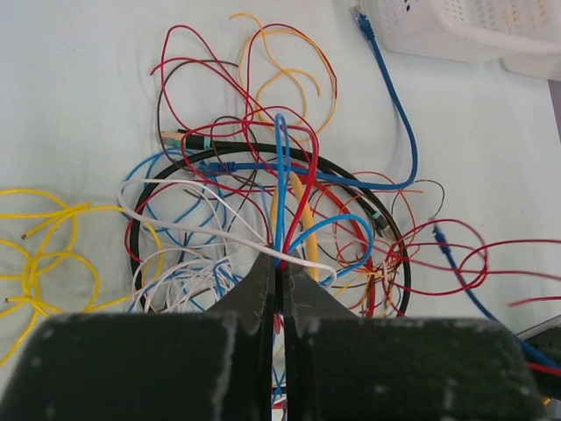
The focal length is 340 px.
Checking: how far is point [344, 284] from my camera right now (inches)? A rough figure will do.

14 in

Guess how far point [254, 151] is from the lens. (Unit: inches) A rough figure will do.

13 in

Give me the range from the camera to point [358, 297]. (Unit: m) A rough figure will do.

0.37 m

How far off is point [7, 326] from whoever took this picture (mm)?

236 mm

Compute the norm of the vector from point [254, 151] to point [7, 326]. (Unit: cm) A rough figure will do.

23 cm

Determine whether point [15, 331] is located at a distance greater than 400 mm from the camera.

Nope

